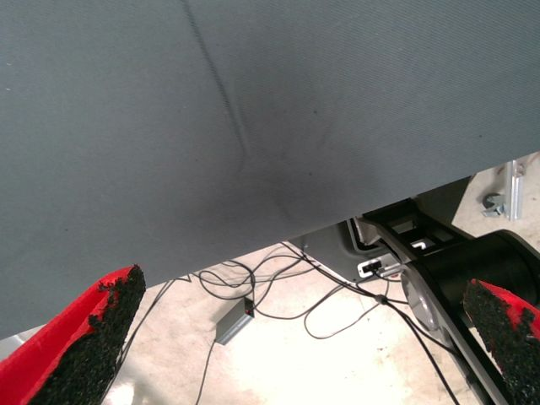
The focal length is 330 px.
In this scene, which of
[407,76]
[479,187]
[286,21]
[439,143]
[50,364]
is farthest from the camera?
[479,187]

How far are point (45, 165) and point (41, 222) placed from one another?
3.8 cm

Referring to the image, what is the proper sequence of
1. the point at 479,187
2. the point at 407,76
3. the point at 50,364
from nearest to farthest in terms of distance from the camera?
1. the point at 50,364
2. the point at 407,76
3. the point at 479,187

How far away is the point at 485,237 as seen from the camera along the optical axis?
0.51 metres

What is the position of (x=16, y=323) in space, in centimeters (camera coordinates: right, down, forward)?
(-18.4, 8.4, 23.0)

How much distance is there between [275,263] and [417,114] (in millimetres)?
1097

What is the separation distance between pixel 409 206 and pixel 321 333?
883 millimetres

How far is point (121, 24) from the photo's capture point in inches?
6.05

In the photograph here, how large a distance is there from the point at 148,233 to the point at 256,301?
1179 millimetres

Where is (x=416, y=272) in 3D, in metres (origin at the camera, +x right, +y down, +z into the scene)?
(0.214, 0.101, 0.498)

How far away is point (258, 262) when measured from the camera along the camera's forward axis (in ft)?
4.07

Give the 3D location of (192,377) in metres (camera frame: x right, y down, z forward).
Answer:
(-0.387, 0.803, 1.522)

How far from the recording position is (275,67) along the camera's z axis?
17.1cm

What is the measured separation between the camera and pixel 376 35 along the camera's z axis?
170 mm

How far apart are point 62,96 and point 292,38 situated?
121 mm

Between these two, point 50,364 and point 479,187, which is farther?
point 479,187

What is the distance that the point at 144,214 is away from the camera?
203 millimetres

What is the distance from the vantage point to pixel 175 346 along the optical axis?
1.42 metres

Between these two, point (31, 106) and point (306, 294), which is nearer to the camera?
point (31, 106)

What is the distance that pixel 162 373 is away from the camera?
1491 millimetres

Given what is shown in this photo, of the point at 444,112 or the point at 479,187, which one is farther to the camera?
the point at 479,187

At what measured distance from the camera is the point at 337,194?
8.36 inches

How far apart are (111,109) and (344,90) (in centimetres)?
12.6
